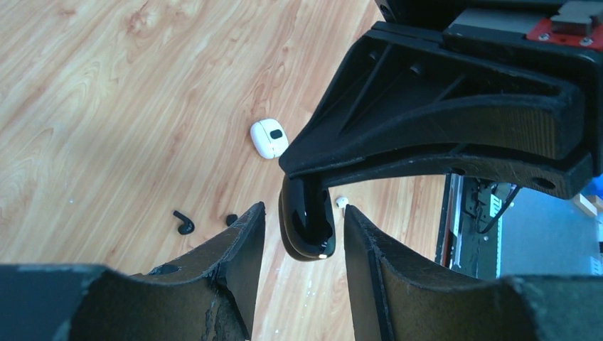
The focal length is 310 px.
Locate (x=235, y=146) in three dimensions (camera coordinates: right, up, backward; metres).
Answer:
(-0.095, 0.036, -0.409)

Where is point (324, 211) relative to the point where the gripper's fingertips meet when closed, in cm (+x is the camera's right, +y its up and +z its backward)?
(1.1, -0.4, -2.4)

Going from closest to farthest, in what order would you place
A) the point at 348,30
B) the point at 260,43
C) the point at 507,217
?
the point at 260,43
the point at 348,30
the point at 507,217

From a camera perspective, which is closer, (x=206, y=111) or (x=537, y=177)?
(x=537, y=177)

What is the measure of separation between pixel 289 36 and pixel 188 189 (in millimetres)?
298

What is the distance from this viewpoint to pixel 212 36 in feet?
1.428

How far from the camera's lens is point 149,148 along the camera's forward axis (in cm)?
36.0

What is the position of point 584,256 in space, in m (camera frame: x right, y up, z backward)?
(0.670, -0.200, -0.734)

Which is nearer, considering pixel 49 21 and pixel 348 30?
pixel 49 21

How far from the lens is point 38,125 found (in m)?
0.316

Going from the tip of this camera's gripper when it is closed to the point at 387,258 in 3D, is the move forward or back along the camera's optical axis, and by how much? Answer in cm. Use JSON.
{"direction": "back", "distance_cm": 6.2}

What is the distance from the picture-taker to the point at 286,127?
17.80 inches

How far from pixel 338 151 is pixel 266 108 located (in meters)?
0.326

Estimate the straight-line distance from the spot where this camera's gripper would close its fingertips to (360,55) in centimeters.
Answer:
8.1

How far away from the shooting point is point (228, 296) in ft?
0.243

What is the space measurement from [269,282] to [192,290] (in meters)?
0.352

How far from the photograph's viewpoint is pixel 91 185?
1.064 ft

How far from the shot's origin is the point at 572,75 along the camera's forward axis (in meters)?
0.080

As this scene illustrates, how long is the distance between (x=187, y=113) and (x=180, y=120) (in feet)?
0.043

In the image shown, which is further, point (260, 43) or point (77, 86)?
point (260, 43)

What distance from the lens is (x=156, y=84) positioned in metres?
0.382

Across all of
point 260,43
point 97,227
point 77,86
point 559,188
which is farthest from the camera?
point 260,43

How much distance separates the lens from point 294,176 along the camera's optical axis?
159mm

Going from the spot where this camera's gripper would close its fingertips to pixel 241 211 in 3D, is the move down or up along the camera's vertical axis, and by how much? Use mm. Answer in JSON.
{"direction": "down", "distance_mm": 31}

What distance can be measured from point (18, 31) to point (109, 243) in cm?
25.0

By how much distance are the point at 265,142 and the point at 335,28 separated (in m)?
0.285

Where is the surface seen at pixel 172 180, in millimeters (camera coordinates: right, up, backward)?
(-159, -9, -363)
